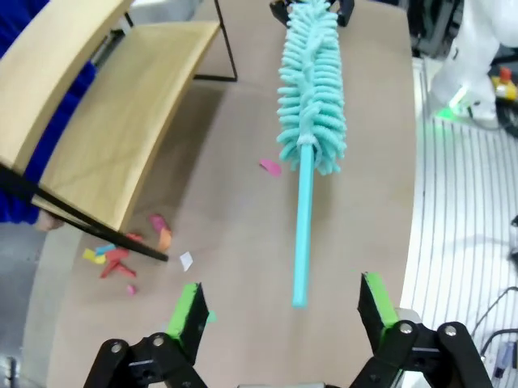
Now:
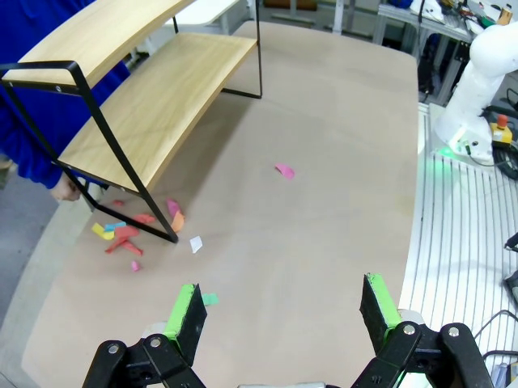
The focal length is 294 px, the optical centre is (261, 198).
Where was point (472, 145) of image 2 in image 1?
[474, 105]
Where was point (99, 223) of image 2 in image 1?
[90, 248]
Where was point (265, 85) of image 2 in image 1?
[238, 66]
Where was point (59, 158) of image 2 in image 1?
[33, 199]
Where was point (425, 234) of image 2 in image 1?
[428, 209]
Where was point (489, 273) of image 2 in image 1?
[496, 247]
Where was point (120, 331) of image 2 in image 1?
hidden
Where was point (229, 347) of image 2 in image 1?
[233, 362]
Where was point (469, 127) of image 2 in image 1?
[471, 87]
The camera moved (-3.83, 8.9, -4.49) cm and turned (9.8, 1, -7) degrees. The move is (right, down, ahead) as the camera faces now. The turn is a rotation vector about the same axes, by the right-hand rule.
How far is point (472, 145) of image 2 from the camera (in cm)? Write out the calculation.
Match in image 1: (474, 105)
Lens distortion: too large to triangulate
Depth by eye ≈ 71.7 cm
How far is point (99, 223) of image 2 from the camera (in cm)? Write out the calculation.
Match in image 1: (90, 248)
Lens distortion: too large to triangulate
Depth by eye ≈ 52.5 cm
